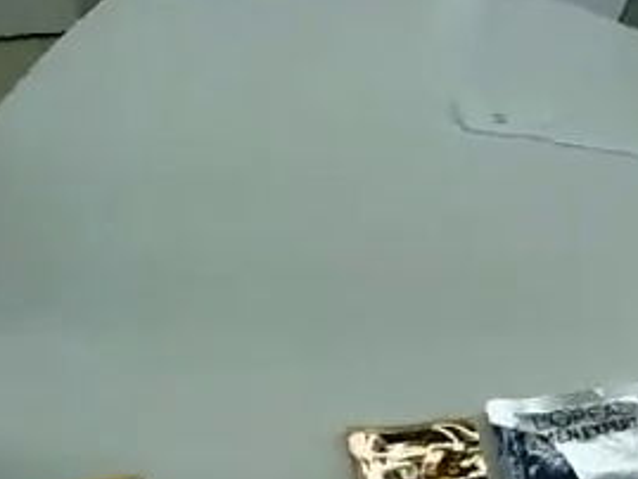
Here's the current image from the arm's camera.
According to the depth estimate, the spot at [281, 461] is 21.2 centimeters from the camera.
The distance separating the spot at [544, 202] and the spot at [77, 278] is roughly 33.7 centimeters.
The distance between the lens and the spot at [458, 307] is 28.2 centimeters.
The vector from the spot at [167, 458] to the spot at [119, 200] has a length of 18.1 centimeters.
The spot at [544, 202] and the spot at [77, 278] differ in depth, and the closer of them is the spot at [77, 278].
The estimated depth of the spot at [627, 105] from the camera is 54.1 centimeters.
